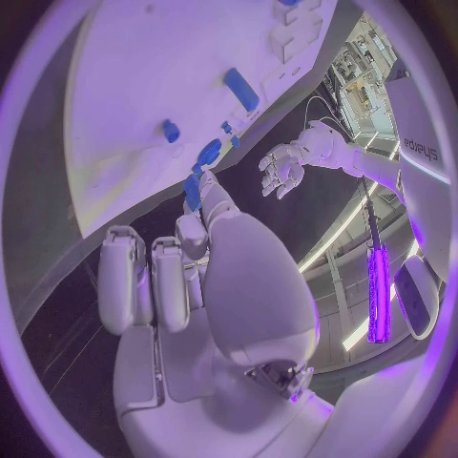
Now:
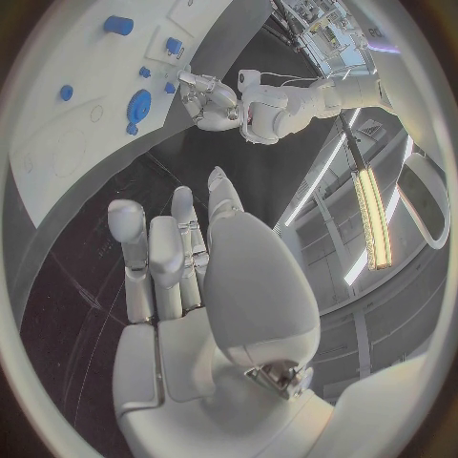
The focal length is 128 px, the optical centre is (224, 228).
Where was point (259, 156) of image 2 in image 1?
[284, 207]
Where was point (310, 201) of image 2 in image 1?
[322, 257]
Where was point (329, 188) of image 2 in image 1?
[342, 248]
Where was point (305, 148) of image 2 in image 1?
[327, 209]
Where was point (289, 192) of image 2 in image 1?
[305, 247]
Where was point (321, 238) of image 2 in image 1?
[326, 296]
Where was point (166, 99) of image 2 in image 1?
[227, 148]
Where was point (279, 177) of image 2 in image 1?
[298, 232]
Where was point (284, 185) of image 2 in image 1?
[302, 240]
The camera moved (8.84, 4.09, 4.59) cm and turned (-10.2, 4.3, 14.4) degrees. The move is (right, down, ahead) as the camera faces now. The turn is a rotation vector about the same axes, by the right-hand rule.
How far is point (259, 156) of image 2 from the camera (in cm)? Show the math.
Same point in image 1: (284, 207)
Lens distortion: too large to triangulate
Estimated depth ~ 108.9 cm
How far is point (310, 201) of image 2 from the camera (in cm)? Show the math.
Same point in image 1: (322, 257)
Lens distortion: too large to triangulate
Estimated depth ~ 265.8 cm
